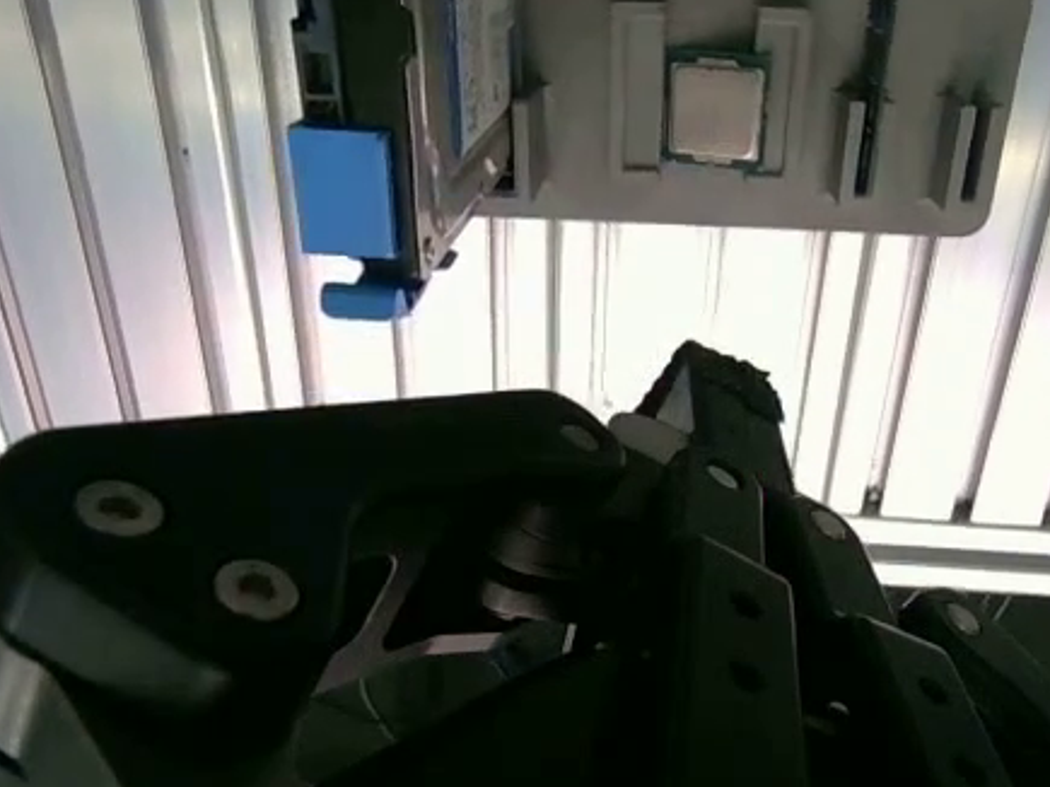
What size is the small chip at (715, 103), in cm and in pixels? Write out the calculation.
Actual size ~ 3.3 cm
Edge pixels: (713, 162), (717, 58)
Size in the image = sqrt((717 - 713)**2 + (162 - 58)**2) = 104 px
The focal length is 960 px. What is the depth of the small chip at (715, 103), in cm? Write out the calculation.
Depth = focal length * actual size / size in the image = 960 * 3.3 / 104 = 30.5 cm
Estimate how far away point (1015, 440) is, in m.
0.401
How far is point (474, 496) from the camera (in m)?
0.100
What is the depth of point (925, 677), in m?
0.097
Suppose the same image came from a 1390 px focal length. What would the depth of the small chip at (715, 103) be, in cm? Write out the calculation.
Depth = focal length * actual size / size in the image = 1390 * 3.3 / 104 = 44.1 cm
